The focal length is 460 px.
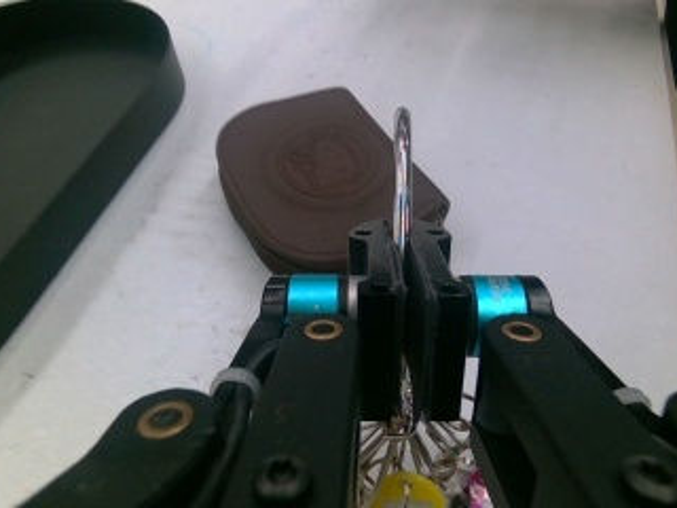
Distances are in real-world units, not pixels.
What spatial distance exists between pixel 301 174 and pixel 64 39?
9.41 inches

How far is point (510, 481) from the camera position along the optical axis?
6.9 centimetres

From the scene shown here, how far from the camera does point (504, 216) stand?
22.8 cm

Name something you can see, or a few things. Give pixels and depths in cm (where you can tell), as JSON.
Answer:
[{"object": "brown leather pouch", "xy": [322, 168], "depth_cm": 21.4}, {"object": "black oval tray", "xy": [11, 191], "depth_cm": 25.2}, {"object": "metal ring", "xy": [400, 159]}]

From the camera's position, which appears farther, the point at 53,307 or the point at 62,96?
the point at 62,96

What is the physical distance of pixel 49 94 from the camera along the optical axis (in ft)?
0.984

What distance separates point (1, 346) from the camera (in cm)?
19.7

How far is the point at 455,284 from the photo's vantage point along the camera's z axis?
0.082 metres

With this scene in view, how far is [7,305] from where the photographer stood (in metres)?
0.196

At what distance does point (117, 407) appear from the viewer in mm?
183

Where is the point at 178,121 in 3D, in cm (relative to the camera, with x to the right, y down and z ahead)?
(-9.6, -8.0, 27.9)

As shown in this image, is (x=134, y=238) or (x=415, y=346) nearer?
(x=415, y=346)

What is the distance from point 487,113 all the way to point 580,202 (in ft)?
0.262

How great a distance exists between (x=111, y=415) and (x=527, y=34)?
342mm

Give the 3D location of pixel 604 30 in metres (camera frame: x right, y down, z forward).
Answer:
(0.191, -0.161, 0.320)

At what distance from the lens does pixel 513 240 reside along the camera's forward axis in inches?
8.65

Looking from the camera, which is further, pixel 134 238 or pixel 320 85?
pixel 320 85

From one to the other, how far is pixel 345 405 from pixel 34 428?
0.176m
